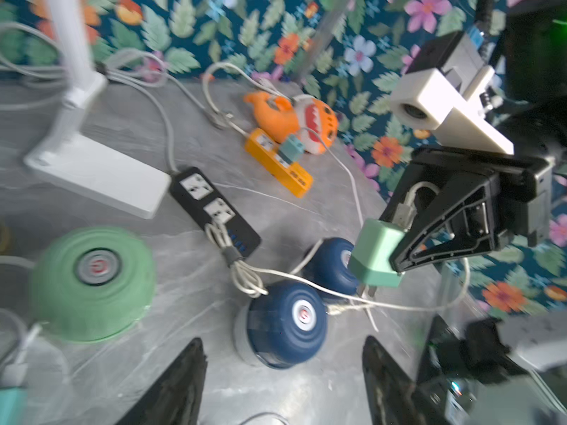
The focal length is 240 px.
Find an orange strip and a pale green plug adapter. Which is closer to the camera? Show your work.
Orange strip: at (278, 167), depth ≈ 49.6 cm
Pale green plug adapter: at (377, 258), depth ≈ 17.1 cm
Comparison: 17.1 < 49.6
Closer: pale green plug adapter
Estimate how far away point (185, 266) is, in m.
0.331
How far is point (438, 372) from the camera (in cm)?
46.4
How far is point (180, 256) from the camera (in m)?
0.334
